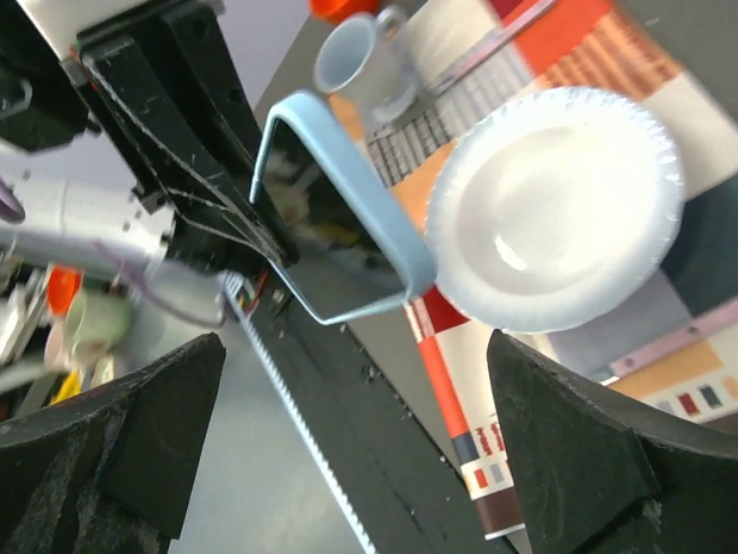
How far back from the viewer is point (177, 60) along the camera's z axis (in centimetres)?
21.6

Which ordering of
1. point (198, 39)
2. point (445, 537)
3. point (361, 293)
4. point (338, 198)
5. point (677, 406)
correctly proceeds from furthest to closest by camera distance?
1. point (445, 537)
2. point (677, 406)
3. point (198, 39)
4. point (361, 293)
5. point (338, 198)

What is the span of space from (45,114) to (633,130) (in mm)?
402

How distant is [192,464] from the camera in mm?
118

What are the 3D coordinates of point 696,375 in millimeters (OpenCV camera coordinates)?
(225, 68, 316)

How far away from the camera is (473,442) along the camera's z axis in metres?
0.40

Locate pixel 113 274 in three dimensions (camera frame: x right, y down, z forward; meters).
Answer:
(-0.477, -0.004, 0.863)

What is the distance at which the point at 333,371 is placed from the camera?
0.53 metres

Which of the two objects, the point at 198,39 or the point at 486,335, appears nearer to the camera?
the point at 198,39

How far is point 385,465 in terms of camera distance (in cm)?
45.7

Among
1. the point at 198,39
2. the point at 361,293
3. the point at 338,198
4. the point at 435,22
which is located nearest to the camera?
the point at 338,198

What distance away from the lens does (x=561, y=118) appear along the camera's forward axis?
1.281 ft

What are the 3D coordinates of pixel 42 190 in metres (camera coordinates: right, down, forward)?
(-0.342, -0.091, 0.481)

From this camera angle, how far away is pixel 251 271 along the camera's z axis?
0.64 meters

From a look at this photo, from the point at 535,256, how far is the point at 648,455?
347mm

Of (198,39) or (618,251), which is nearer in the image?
(198,39)

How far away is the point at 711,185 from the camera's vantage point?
336 millimetres

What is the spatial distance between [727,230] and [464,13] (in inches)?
14.23

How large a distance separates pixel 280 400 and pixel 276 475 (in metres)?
0.09

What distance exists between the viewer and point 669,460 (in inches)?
2.41

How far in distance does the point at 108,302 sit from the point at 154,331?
0.12m

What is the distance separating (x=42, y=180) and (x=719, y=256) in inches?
24.34
